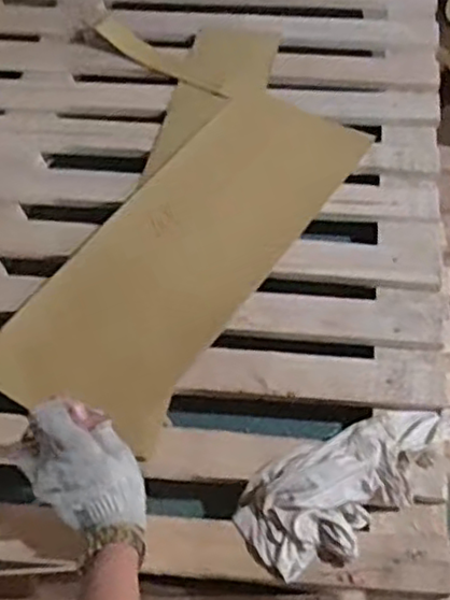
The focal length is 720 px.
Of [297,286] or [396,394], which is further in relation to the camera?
[297,286]

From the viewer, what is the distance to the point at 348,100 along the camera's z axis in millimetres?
997

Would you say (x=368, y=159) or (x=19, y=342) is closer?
(x=19, y=342)

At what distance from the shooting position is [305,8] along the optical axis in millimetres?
1170

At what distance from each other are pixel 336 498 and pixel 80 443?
237 millimetres

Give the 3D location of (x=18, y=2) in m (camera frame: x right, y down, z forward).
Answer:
(-0.298, -0.434, 1.109)

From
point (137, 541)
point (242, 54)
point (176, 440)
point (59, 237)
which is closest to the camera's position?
point (137, 541)

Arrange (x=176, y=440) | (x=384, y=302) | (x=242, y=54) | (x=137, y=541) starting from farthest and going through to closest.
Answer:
(x=242, y=54), (x=384, y=302), (x=176, y=440), (x=137, y=541)

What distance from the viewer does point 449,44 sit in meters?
1.656

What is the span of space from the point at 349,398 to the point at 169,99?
0.512 metres

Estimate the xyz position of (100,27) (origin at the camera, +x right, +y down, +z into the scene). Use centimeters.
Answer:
(-17.6, -39.2, 108.2)

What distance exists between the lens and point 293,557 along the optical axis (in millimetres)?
643

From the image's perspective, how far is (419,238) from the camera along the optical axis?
0.851 m

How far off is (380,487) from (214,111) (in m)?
0.541

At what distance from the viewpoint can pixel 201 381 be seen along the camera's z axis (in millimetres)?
762

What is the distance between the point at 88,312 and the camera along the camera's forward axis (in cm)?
82.1

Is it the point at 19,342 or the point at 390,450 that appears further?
the point at 19,342

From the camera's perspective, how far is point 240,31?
1.059 meters

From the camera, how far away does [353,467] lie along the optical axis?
2.209 feet

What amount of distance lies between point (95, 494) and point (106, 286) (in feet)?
0.889

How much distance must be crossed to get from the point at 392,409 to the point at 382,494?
0.312ft

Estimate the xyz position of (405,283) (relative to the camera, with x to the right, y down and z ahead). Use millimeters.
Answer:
(208, -19, 814)

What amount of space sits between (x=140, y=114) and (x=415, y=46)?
401mm
